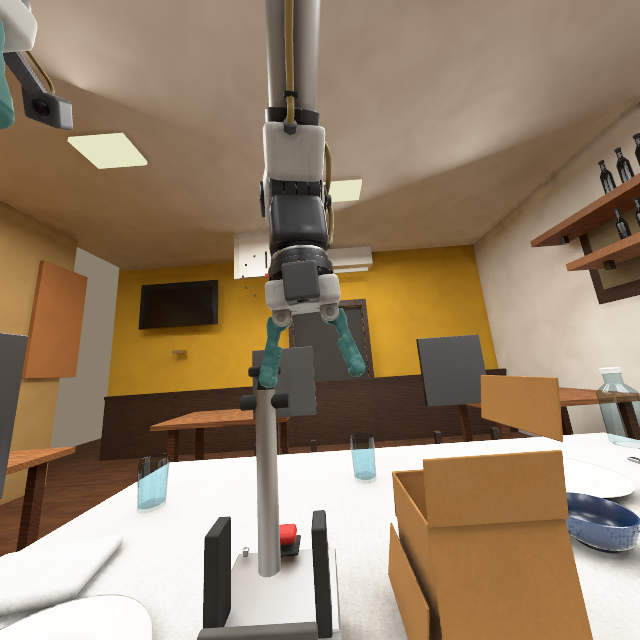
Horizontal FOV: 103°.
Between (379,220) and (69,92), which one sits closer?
(69,92)

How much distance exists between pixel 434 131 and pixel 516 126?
2.359ft

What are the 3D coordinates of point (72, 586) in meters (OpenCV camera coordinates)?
(-0.373, 0.401, 0.377)

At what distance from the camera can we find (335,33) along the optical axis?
1493 millimetres

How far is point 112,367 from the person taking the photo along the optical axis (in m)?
4.06

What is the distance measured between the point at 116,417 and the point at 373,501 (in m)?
4.61

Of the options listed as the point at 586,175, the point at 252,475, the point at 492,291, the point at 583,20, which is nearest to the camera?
the point at 252,475

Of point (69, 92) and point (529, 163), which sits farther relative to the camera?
point (529, 163)

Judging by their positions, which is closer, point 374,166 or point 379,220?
point 374,166

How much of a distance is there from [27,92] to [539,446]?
1361mm

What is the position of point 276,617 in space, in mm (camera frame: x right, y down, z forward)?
(-42, 289, 243)

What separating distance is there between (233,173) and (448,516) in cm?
292.6

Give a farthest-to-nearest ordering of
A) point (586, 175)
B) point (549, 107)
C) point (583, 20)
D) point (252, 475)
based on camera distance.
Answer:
point (586, 175) → point (549, 107) → point (583, 20) → point (252, 475)

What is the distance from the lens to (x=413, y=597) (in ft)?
0.89

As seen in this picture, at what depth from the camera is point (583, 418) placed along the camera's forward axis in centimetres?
267.5

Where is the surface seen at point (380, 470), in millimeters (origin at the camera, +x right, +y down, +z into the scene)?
(185, 460, 765)

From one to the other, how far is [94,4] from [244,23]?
0.76m

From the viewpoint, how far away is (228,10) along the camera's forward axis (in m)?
1.37

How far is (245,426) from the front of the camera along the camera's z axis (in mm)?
3700

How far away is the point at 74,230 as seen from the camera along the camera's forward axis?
3.18 meters

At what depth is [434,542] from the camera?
0.25 m

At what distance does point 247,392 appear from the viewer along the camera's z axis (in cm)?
379.5

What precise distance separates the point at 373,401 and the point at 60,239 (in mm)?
4699
